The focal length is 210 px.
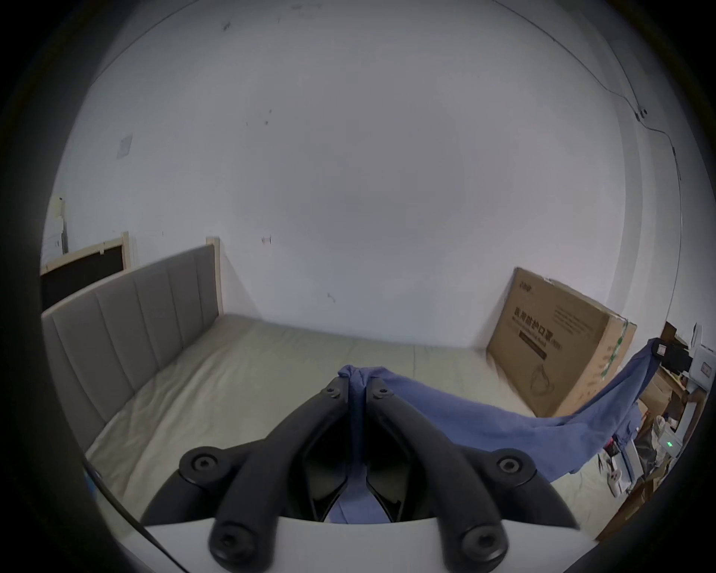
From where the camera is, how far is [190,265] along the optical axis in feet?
2.21

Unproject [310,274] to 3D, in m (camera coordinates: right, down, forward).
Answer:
(-0.219, -0.057, 0.937)

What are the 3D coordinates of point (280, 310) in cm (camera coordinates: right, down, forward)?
(-38.6, 11.5, 99.8)

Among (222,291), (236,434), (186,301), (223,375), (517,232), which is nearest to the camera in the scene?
(236,434)

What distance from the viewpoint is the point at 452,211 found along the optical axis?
830 mm

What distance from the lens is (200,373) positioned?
1.836 feet

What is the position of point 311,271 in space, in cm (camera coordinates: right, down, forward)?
(-21.0, -7.1, 93.2)

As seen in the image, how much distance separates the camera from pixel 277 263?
92.2cm

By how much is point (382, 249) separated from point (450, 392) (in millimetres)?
653

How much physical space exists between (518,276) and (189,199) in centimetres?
176.3

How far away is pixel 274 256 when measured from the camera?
911 millimetres

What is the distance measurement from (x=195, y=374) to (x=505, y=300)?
1.43m

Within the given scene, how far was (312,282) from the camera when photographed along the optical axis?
0.95 meters

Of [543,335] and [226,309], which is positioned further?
[226,309]

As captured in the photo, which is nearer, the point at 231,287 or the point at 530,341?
the point at 530,341

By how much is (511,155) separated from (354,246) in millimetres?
909

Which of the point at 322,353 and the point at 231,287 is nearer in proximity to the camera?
the point at 322,353

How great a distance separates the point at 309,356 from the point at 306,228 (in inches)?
21.19

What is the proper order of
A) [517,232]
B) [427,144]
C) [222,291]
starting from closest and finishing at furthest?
[427,144]
[517,232]
[222,291]

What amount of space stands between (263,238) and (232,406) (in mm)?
700

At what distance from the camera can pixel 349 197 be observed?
0.83m

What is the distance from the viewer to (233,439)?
39.3 cm

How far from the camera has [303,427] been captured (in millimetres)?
63
